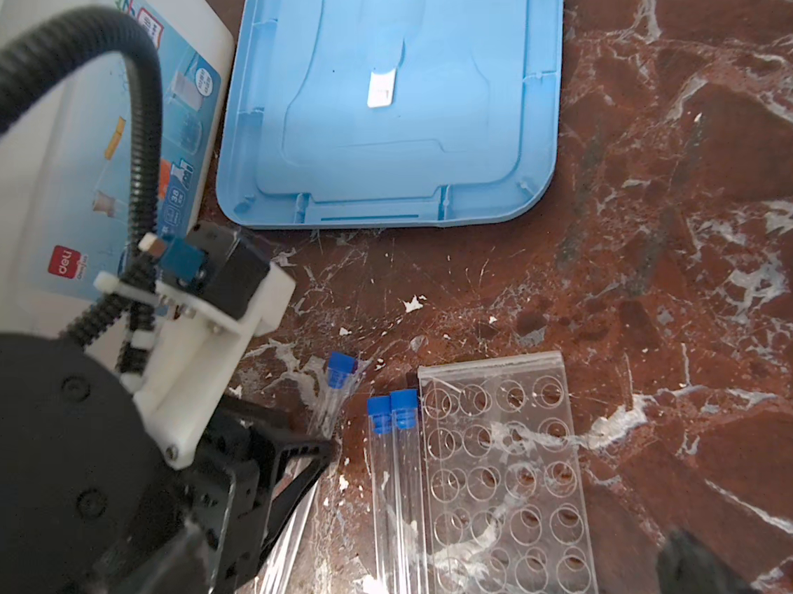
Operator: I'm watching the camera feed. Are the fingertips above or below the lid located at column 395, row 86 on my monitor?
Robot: below
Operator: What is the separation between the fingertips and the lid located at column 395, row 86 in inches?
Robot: approximately 12 inches
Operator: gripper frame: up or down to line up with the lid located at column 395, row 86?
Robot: up
